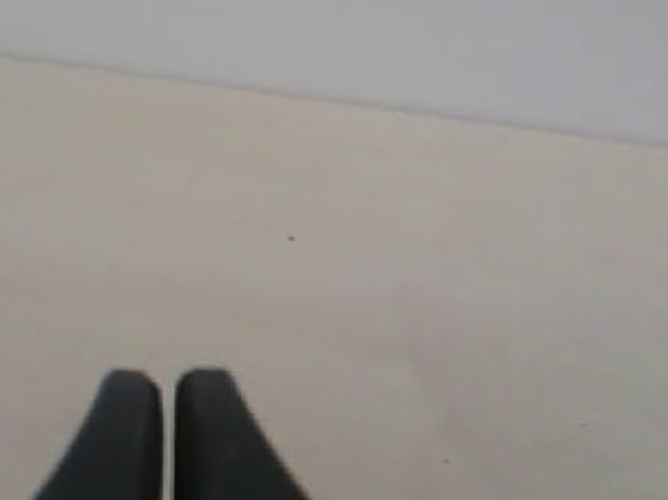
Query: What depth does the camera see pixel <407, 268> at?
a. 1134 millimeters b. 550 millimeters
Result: b
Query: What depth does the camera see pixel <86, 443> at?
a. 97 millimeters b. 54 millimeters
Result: a
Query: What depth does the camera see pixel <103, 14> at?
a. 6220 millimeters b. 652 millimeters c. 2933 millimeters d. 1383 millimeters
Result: b
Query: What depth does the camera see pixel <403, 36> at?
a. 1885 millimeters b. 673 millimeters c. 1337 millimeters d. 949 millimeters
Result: b
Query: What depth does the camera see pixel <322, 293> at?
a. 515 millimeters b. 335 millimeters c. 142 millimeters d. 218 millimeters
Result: a
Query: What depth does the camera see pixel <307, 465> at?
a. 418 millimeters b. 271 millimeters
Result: a
